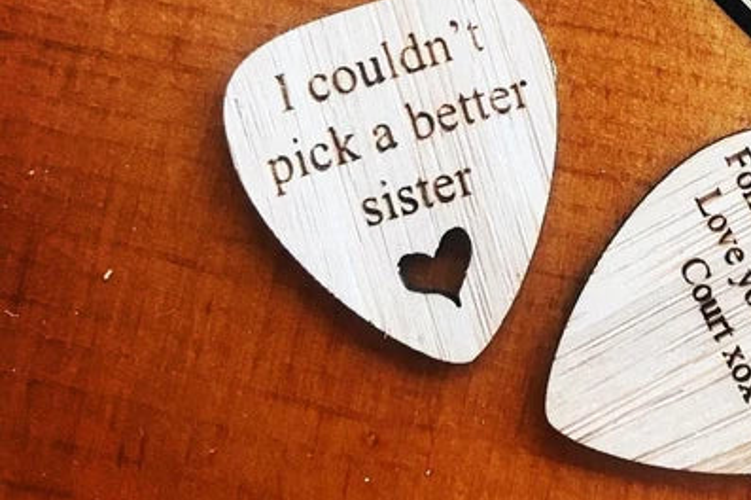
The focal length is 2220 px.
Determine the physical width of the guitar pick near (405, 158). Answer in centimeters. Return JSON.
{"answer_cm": 2.6}
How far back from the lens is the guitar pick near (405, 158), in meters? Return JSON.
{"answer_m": 0.183}
